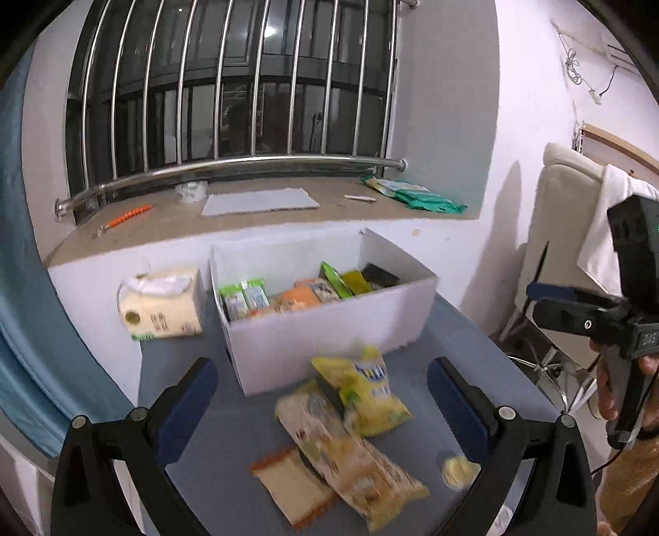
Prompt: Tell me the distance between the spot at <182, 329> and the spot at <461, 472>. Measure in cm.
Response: About 42 cm

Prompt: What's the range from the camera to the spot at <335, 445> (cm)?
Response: About 21 cm

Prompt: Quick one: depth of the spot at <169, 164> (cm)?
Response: About 66 cm

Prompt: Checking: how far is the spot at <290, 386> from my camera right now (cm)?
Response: About 30 cm

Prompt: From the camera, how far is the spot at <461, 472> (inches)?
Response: About 8 in

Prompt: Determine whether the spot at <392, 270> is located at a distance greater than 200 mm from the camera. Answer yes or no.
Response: Yes

